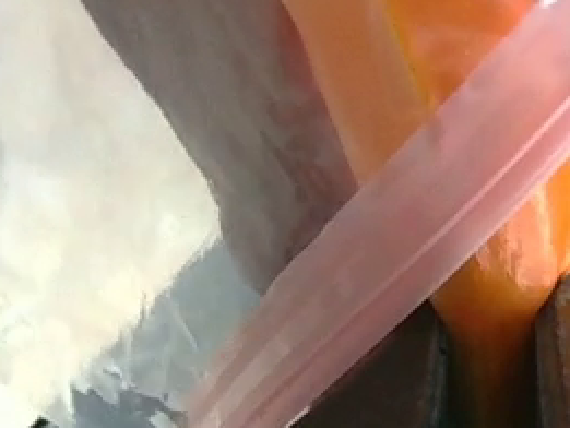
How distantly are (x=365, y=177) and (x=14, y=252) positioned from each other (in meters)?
0.281

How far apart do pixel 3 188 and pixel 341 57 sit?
10.98 inches

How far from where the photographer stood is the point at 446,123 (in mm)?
106

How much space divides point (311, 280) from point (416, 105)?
26 millimetres

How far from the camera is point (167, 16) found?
5.28 inches

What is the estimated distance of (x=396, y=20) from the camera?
0.106m

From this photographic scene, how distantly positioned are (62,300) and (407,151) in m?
0.289

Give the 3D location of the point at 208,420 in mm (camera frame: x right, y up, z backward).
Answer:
(-9, -26, -127)

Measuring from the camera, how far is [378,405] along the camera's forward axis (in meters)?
0.093

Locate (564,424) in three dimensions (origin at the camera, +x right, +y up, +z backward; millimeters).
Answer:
(26, -20, -85)

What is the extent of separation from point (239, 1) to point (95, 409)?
0.959 ft

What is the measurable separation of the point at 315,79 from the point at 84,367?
11.47 inches

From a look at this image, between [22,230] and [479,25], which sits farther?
[22,230]

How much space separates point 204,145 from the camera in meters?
0.141

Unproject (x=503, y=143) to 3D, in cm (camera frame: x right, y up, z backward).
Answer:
(2.5, 0.8, -10.6)

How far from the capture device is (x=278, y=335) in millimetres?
123

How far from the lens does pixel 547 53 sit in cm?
10.5

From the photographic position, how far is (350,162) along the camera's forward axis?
0.118 m

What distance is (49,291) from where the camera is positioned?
1.249 feet
